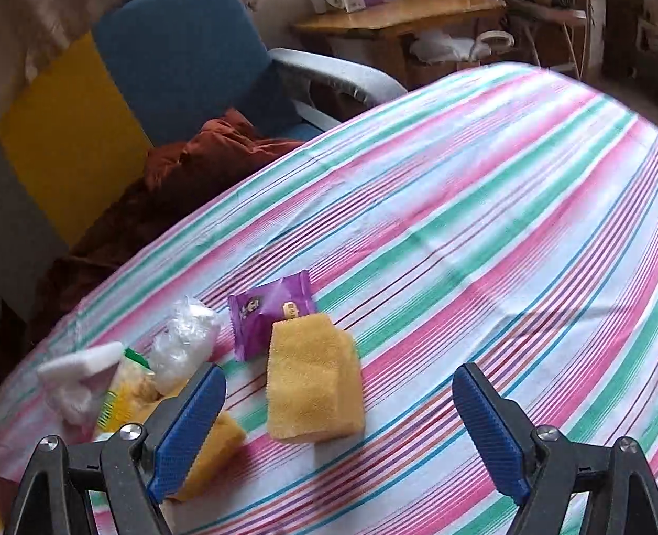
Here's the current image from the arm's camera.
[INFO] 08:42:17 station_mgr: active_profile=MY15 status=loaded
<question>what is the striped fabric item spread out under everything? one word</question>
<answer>Tablecloth</answer>
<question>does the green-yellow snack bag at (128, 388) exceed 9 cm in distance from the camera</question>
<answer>yes</answer>
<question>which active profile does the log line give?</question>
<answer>MY15</answer>
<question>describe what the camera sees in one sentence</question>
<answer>Two gripper fingers with blue pads reach over a striped cloth holding a yellow spongy block, a purple packet and some crumpled plastic, with an armchair and a wooden table behind.</answer>
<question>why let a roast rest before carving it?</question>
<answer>So it keeps its juices</answer>
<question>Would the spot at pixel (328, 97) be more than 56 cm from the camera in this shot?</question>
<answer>yes</answer>
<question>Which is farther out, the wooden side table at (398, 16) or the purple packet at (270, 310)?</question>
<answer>wooden side table</answer>
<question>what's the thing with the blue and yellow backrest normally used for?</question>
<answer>Sitting on</answer>
